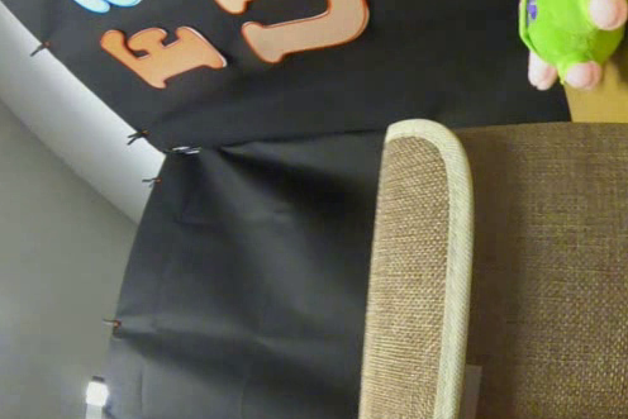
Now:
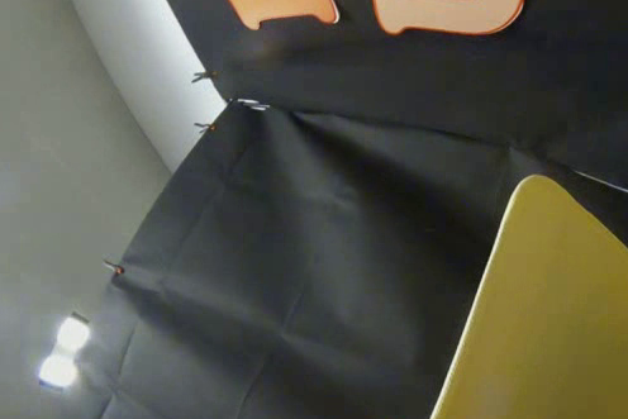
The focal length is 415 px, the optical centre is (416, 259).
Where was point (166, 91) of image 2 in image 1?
[110, 158]
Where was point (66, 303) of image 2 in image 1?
[84, 368]
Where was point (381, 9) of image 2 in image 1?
[256, 45]
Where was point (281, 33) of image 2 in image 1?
[185, 85]
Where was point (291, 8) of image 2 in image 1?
[184, 63]
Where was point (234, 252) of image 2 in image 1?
[205, 281]
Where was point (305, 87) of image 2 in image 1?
[223, 124]
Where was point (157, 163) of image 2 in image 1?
[123, 221]
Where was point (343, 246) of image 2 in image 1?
[290, 253]
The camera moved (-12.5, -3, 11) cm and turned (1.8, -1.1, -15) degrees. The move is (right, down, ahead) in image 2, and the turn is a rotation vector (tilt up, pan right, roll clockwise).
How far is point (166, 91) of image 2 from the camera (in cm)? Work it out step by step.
Same point in image 1: (110, 158)
Lens distortion: too large to triangulate
Depth ≈ 147.2 cm
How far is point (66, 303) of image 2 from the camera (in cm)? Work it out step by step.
Same point in image 1: (84, 368)
Lens distortion: too large to triangulate
Depth ≈ 191.9 cm
